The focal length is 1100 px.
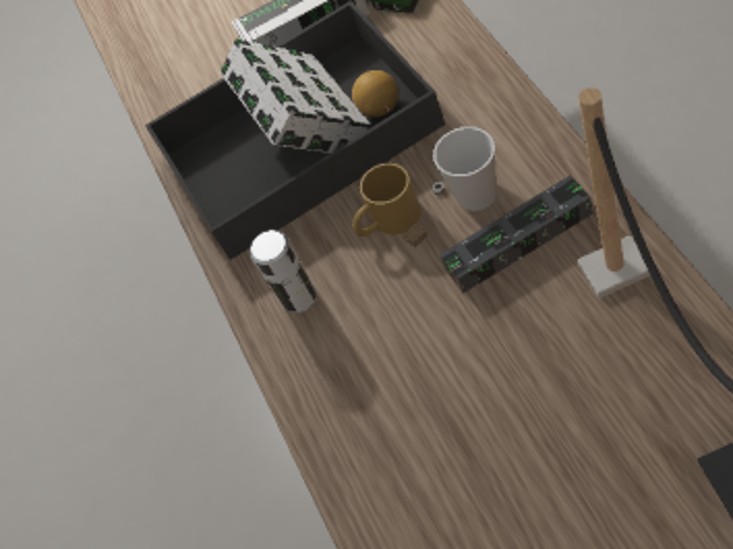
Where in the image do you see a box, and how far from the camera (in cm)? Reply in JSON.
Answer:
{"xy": [516, 233], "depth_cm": 146.4}

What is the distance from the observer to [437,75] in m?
1.707

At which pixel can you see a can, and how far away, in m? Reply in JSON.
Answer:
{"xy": [284, 272], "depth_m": 1.451}

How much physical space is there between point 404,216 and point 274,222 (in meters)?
0.201

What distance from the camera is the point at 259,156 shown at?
67.27 inches

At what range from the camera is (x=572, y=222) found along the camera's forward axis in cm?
148.6

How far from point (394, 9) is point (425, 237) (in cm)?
46.4

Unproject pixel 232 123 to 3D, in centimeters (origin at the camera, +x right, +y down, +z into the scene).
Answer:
(-21.4, -24.2, 176.3)

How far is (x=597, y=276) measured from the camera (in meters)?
1.425

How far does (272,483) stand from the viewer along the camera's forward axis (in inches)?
87.61

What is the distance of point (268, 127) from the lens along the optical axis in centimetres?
157.3

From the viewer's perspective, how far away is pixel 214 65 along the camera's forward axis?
1.852 meters

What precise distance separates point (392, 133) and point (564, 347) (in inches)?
16.49

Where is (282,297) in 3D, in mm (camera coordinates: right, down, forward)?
(-113, 30, 1499)

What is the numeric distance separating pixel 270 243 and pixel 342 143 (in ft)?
0.850

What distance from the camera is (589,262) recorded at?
4.723ft
